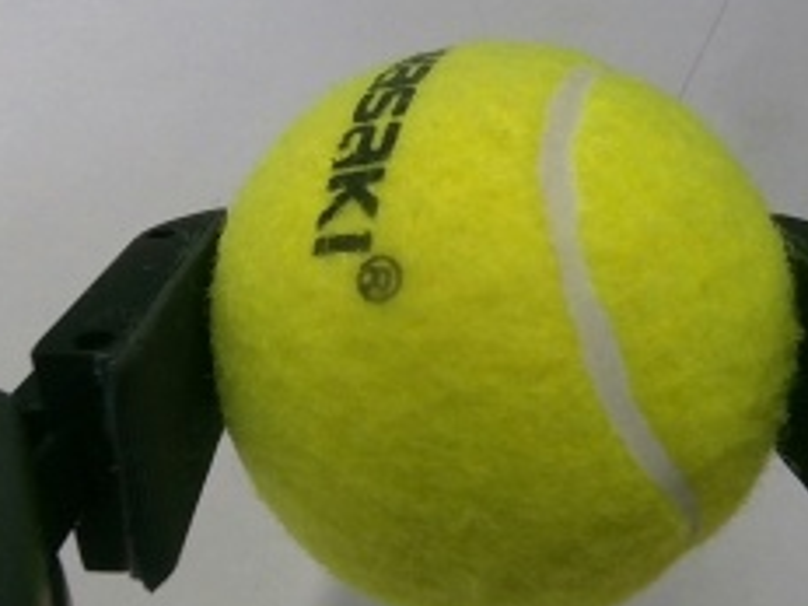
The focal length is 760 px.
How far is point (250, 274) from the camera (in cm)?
8.3
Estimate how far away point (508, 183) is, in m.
0.07
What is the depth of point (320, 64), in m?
0.25
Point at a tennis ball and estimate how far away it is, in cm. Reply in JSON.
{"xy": [505, 327], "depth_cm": 7.1}
